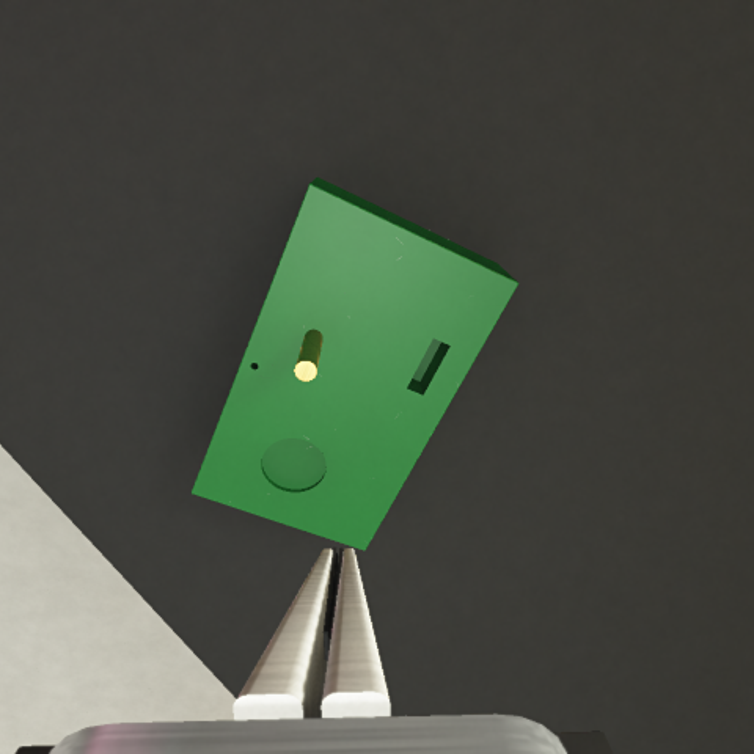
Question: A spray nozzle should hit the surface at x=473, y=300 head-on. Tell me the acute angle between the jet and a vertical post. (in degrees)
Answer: 0

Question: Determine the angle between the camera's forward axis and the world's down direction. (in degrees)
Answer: 25

